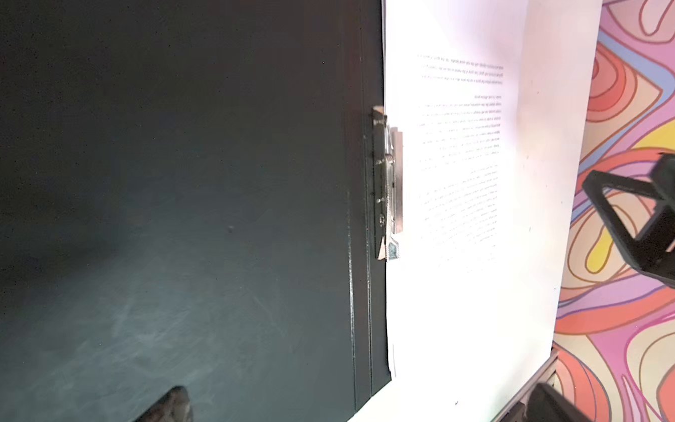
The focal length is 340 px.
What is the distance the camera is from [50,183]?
121mm

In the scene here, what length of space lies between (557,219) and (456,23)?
1.322 ft

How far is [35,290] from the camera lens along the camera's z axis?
0.12 metres

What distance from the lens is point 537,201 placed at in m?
0.46

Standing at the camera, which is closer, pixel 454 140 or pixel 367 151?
pixel 367 151

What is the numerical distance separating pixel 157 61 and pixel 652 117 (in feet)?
2.45

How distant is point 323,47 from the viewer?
0.19 m

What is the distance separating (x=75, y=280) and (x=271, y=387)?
0.376 feet

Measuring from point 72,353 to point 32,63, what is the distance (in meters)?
0.10

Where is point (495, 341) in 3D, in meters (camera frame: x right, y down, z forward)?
(0.205, 0.158, 0.422)

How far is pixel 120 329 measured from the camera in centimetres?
14.2

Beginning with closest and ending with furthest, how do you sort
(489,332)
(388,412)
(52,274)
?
(52,274) → (388,412) → (489,332)

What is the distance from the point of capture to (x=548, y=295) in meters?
0.56

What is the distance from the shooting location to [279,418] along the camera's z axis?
0.20 meters

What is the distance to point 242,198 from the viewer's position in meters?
0.17

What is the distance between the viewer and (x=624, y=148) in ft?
1.90

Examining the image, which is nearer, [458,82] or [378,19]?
[378,19]

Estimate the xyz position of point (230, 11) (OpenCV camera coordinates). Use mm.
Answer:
(-46, -82, 153)

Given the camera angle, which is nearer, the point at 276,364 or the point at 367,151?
the point at 276,364

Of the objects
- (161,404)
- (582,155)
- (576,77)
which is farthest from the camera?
(582,155)

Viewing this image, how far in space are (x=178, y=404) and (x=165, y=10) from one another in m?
0.13

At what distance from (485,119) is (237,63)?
0.26 m

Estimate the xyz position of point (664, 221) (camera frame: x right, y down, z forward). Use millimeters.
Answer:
(270, 8, 262)
